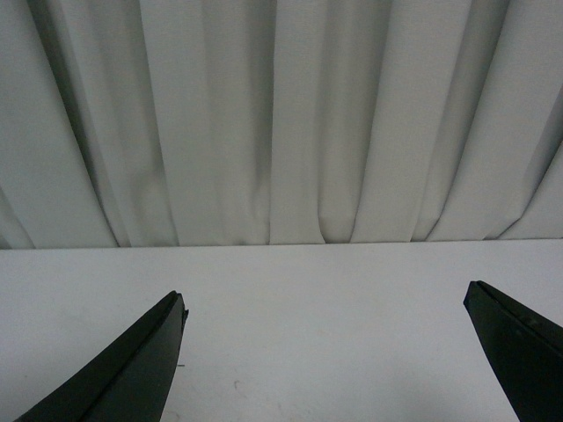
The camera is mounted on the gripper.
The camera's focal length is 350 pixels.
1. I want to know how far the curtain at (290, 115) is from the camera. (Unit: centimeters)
about 40.6 cm
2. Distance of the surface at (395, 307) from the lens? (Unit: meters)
about 0.440 m
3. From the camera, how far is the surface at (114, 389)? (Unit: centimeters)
about 7.0 cm
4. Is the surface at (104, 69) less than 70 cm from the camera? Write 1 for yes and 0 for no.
1
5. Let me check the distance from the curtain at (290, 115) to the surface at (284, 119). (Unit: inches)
about 0.3 in
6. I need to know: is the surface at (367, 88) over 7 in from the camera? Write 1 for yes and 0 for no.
1
